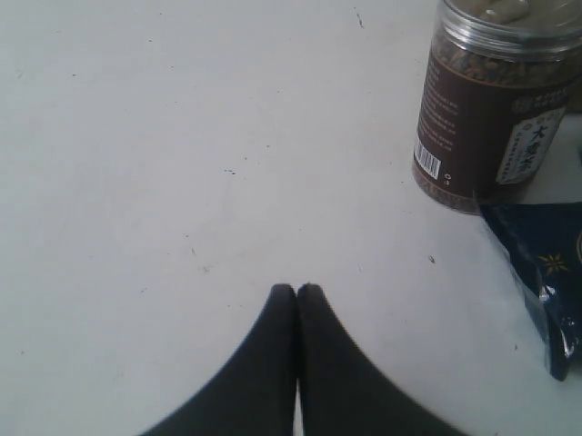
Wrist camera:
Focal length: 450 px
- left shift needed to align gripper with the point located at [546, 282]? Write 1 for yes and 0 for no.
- 0
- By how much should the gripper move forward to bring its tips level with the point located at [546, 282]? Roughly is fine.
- Approx. 0.08 m.
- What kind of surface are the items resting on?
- A scuffed, whitish flat surface
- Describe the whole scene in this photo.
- A mostly empty, pale surface with small dark specks and scuffs fills the view. At the right are a dark brown jar with a clear rim and a dark blue packet, both partly cut off by the edge of the photo. A dark, pointed shape with a split down the middle, probably the gripper, rises from the bottom.
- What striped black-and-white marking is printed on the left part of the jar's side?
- A barcode
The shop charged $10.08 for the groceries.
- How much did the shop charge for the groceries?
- The shop charged $10.08 for the groceries.
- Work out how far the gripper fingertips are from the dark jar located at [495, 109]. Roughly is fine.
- Approximately 0.16 m.
